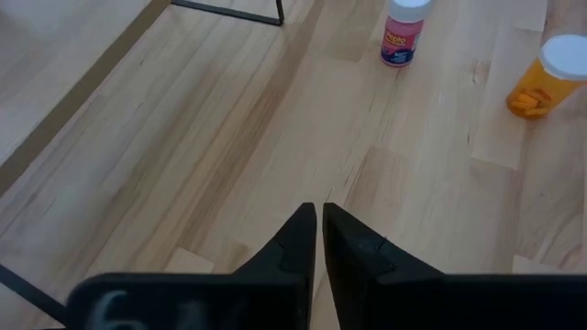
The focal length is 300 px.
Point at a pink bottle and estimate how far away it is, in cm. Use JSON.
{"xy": [408, 16], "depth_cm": 28.7}
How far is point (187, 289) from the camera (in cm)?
3.3
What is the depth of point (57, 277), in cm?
27.8
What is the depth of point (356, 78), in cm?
34.1
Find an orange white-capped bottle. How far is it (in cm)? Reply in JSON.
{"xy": [555, 76], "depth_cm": 24.4}
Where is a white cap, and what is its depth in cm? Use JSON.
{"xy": [563, 51], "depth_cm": 24.5}
